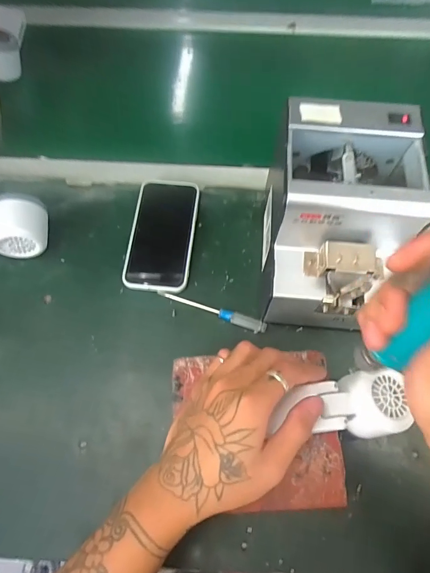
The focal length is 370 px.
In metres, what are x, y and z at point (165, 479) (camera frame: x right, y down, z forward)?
(-0.036, 0.140, 0.268)

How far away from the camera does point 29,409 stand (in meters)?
0.397

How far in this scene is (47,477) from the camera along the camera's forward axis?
1.290 feet

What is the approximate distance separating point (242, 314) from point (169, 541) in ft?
0.725

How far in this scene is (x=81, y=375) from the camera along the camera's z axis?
43.2cm

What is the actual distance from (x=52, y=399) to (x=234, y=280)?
0.802 feet

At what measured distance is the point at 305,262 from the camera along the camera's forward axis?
1.145 ft

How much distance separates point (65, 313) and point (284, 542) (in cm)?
32.1

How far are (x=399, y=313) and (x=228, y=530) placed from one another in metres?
0.254

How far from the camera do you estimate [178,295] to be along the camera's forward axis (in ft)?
1.362

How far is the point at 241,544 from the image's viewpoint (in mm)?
323

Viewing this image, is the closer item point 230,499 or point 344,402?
point 230,499

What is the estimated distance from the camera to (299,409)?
290 mm

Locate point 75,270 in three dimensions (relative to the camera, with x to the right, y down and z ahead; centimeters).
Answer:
(-16.5, -1.9, 44.0)

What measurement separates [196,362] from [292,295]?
110 mm

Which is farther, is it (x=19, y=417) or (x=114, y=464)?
(x=114, y=464)

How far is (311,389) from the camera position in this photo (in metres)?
0.316

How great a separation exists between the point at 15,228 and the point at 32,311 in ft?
0.306

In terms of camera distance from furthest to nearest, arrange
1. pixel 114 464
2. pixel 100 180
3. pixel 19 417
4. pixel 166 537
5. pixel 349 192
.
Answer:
pixel 100 180
pixel 114 464
pixel 19 417
pixel 349 192
pixel 166 537

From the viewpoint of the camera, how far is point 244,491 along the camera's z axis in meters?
0.262

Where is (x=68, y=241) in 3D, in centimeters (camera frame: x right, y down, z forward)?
(-17.6, -5.5, 44.6)

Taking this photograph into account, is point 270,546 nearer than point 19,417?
Yes

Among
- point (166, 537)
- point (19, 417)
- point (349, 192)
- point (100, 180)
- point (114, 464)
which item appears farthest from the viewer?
point (100, 180)
